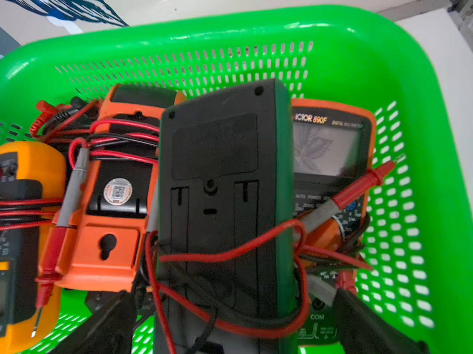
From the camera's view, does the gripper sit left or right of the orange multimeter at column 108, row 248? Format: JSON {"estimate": "right"}
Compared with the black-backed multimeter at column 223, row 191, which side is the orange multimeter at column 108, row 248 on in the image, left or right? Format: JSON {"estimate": "left"}
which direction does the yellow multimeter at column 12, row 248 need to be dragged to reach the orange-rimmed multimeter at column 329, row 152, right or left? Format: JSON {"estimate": "right"}
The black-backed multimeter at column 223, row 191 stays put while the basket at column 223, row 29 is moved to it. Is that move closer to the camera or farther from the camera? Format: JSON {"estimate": "closer"}
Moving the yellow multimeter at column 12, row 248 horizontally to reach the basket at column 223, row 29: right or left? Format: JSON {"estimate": "right"}
